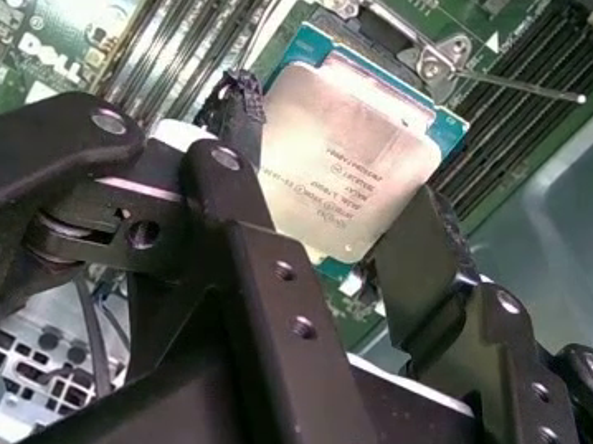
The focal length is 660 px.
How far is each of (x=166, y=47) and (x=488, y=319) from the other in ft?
0.60

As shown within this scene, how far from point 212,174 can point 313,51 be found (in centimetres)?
4.9

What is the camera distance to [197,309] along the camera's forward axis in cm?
9.0

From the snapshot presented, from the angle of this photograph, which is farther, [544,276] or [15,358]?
[15,358]

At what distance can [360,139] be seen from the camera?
14.7 centimetres

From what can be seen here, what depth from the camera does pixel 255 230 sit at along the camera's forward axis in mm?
92

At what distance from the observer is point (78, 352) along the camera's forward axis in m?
0.36

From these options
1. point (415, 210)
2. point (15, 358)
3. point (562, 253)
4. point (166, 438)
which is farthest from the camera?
point (15, 358)

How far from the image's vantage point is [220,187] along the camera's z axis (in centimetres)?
10.2

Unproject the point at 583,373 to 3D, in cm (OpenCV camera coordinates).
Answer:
(4.8, 2.6, 11.1)

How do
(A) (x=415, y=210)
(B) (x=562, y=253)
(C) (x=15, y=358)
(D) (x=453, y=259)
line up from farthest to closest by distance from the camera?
1. (C) (x=15, y=358)
2. (B) (x=562, y=253)
3. (A) (x=415, y=210)
4. (D) (x=453, y=259)

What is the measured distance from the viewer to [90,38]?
25.5cm

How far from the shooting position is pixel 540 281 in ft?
0.81

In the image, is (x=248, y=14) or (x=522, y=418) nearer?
(x=522, y=418)

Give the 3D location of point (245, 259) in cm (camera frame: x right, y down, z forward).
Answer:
(-0.7, 0.5, 8.5)

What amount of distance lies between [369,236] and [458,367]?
56 millimetres

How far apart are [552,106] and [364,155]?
14.9 cm

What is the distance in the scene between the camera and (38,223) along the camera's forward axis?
0.10 m

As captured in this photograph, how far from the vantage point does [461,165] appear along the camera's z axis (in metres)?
0.28

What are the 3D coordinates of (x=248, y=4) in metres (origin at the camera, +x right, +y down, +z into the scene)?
(-0.018, -0.082, 0.245)

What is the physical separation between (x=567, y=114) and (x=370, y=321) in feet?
0.44

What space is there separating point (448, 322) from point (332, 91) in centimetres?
5.4

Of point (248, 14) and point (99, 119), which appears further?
point (248, 14)
